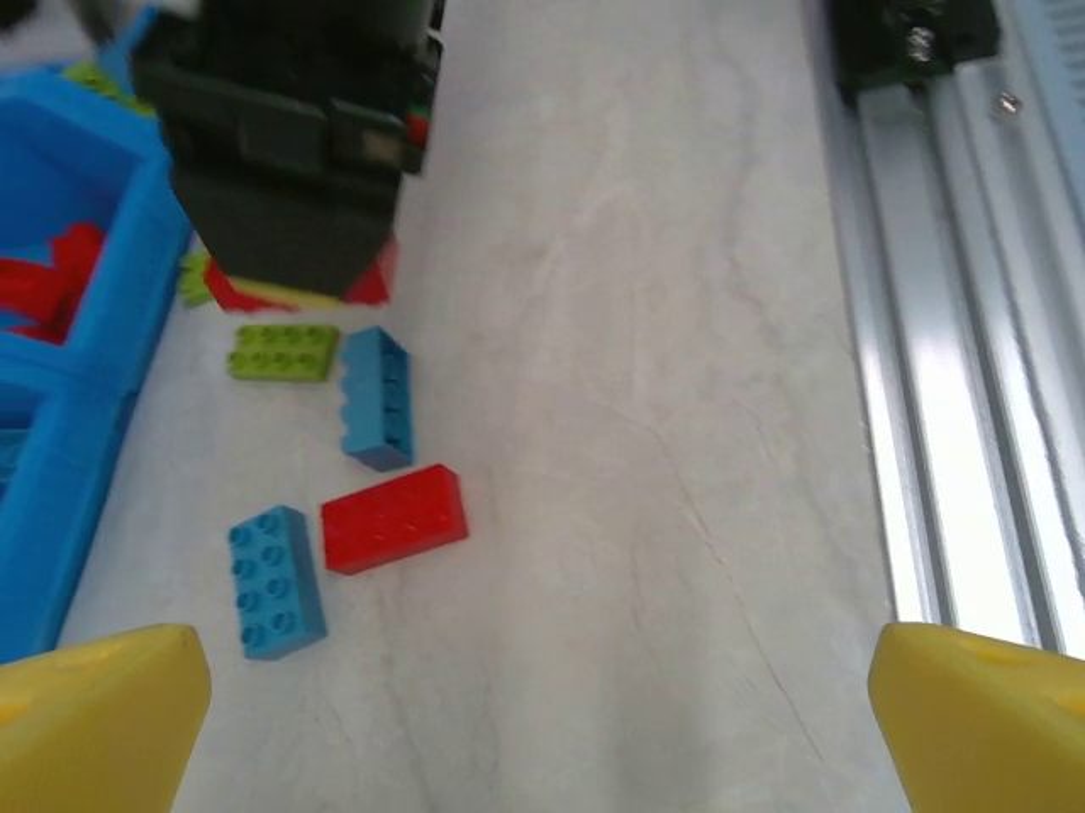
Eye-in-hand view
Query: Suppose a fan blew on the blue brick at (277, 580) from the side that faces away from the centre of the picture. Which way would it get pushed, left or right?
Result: Right
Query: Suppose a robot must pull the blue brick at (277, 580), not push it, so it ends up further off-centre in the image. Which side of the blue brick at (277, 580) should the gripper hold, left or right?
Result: Left
